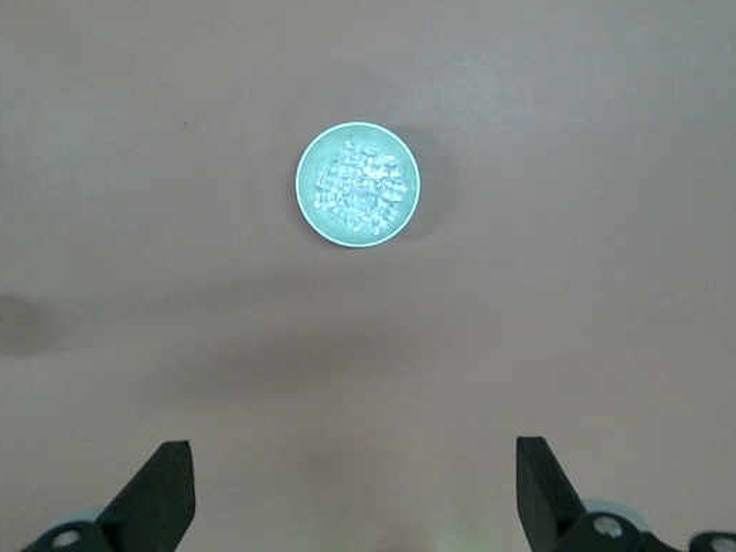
Question: Across, is the pale green bowl at (326, 146) bigger than 22 cm? Answer yes or no.
Answer: no

